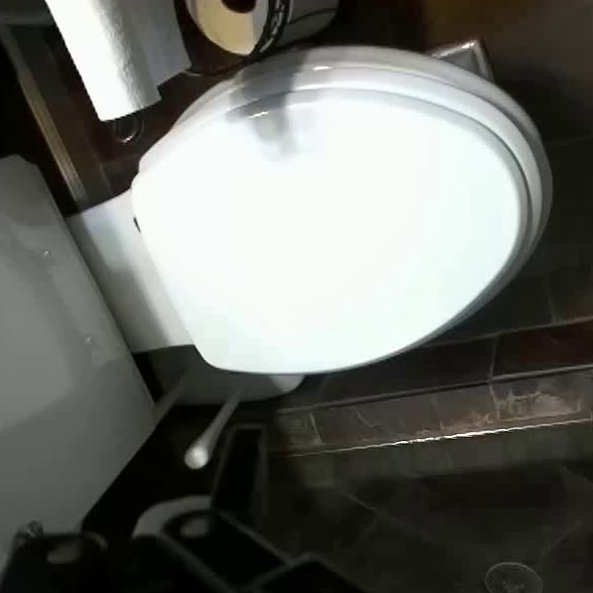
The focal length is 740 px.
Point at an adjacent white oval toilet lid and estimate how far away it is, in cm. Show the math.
Position in the image: (325, 224)
Edges: (164, 284), (514, 161)
Size in the image = sqrt((514 - 164)^2 + (284 - 161)^2) = 371 px
Physical size: about 44.7 cm
Depth = focal length * physical size / size in the image = 740 * 44.7 / 371 = 89.2 cm
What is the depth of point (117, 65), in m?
0.58
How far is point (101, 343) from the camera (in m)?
0.99
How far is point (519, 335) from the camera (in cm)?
120.6
